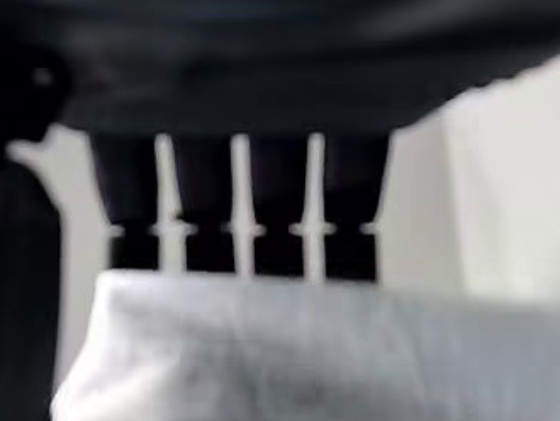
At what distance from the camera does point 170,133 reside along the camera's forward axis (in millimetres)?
72

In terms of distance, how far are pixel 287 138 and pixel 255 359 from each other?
0.122 feet

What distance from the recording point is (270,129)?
0.07 m

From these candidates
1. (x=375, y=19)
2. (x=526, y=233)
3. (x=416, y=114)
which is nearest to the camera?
(x=375, y=19)

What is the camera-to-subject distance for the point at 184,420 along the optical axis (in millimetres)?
82

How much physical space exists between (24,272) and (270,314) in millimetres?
42

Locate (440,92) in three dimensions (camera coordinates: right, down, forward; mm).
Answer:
(21, -15, 70)

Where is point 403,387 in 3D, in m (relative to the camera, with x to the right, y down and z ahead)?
(0.020, 0.030, 0.084)

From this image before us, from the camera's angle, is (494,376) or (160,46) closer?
(160,46)

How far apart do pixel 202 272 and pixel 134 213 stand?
2.1cm

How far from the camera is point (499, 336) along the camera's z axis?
8.7 cm

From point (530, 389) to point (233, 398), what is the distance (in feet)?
0.16

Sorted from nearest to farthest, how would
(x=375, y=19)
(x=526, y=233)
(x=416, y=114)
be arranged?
(x=375, y=19)
(x=416, y=114)
(x=526, y=233)

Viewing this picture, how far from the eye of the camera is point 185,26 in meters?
0.05

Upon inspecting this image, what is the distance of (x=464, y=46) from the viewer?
0.177 feet

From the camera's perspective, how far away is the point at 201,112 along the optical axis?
66mm

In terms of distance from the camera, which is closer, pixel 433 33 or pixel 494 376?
pixel 433 33

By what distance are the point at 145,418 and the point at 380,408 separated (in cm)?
4.1

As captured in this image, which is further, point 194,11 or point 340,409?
point 340,409

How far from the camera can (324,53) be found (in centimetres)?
5.3

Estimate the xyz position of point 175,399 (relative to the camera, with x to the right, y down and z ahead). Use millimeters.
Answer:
(-19, 34, 89)

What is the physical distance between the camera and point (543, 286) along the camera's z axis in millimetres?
616

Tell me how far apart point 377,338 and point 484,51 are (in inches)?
1.89
